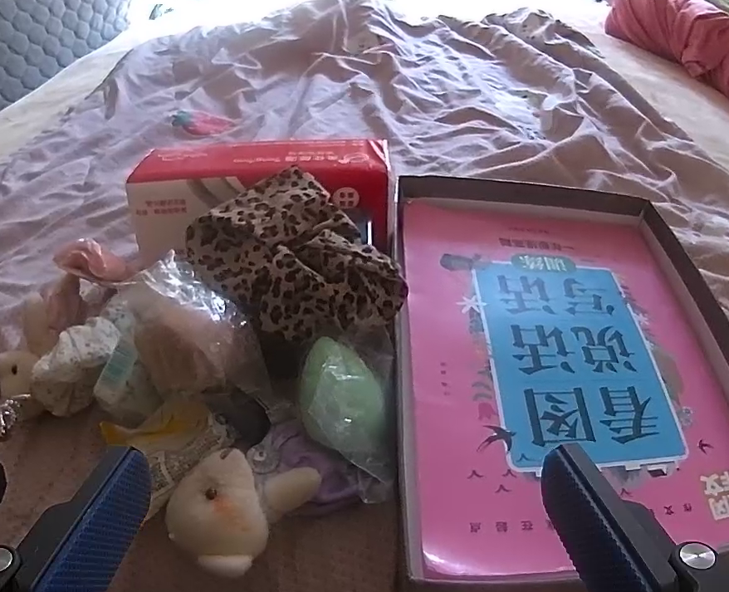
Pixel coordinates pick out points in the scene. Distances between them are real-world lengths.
distance pixel (712, 511) to pixel (79, 373): 35 centimetres
pixel (726, 85) depth estimate: 78 centimetres
the cream plush toy @ (224, 507) z-depth: 19 centimetres
the green sponge depth value: 23 centimetres
measured depth of the leopard-print cloth: 24 centimetres
